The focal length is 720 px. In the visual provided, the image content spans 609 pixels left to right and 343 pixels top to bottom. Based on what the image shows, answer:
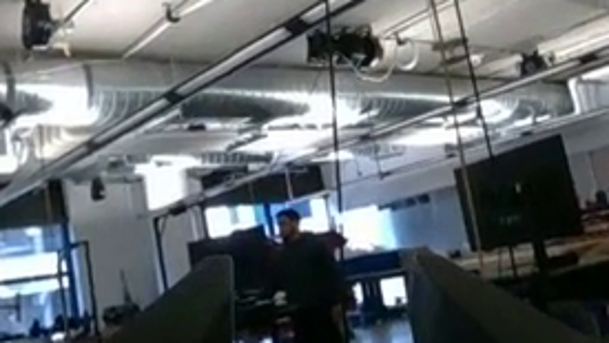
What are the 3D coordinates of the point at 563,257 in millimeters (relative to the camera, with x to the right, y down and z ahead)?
(1079, 361, 3068)

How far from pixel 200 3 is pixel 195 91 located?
2.378 feet

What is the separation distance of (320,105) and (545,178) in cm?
297.2

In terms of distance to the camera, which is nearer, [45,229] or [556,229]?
[556,229]

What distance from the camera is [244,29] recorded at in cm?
509.9

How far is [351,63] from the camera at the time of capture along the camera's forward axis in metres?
5.549

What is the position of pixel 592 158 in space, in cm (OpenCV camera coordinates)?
(221.8, -10.4, 567.2)

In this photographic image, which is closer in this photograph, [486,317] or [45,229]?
[486,317]

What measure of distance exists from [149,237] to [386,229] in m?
1.831

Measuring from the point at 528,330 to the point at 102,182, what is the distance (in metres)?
5.773

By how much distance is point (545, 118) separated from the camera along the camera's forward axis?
19.204 ft

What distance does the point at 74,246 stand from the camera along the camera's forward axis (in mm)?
5411

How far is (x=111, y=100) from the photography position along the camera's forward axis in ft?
16.571

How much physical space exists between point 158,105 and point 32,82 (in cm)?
89.7

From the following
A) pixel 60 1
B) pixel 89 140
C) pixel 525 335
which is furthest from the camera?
pixel 89 140

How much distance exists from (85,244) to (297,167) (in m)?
1.756

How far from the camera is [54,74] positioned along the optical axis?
4.788 m

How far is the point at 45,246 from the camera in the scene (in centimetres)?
537.5

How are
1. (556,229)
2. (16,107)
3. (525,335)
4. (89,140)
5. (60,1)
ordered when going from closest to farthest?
(525,335) < (556,229) < (60,1) < (16,107) < (89,140)

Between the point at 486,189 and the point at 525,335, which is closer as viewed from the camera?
the point at 525,335

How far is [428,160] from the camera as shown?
561.4cm

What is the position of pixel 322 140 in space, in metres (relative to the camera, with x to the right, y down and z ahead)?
(0.135, -0.254, 5.896)

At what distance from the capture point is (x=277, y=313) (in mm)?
4826
